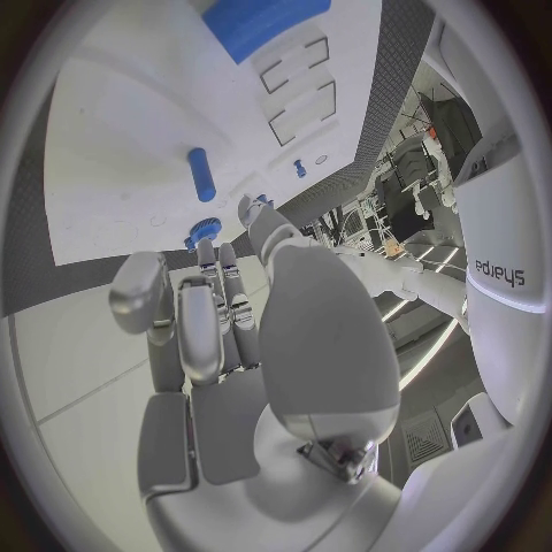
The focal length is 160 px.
(1) How far does the point at 283,191 sit from the point at 147,191 in centimetres?
Solution: 22.9 cm
(2) From the camera's viewpoint, is the point at 396,213 closer in than the point at 144,240? Answer yes or no.
Solution: no
(3) Find the depth of the point at 253,102. In centimetres, please.
Solution: 10.0 cm
(4) For this image, determine the depth of the point at 147,191. In centimetres, please.
Solution: 12.0 cm
(5) Tell me how far into the scene the point at 254,191 sits, measured from the camera. In centimetres, please.
Solution: 23.9 cm
(6) Does the camera see the point at 358,221 at a greater distance than the point at 283,191? Answer yes or no.
Solution: yes
(7) How far is the point at 358,221 away from the point at 253,102 in centimetres?
Solution: 282.5 cm
